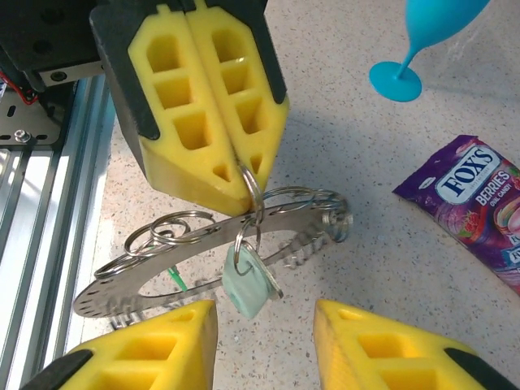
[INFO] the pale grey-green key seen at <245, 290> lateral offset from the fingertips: Left 0.7 cm
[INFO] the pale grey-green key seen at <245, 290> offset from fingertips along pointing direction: 2.6 cm
